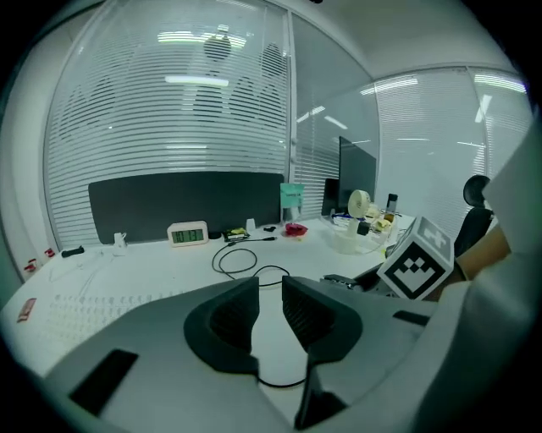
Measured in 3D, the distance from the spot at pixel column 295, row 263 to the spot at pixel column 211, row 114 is 639 millimetres.
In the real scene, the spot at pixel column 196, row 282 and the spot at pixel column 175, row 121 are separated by 567 millimetres, point to point.
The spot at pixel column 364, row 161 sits 731 millimetres from the camera.
